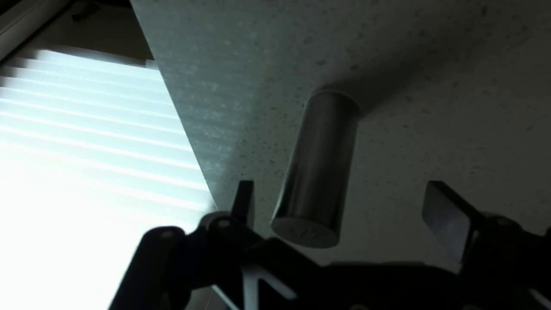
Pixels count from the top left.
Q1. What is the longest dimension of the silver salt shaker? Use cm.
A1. 8.4 cm

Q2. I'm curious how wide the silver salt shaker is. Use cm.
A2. 3.0 cm

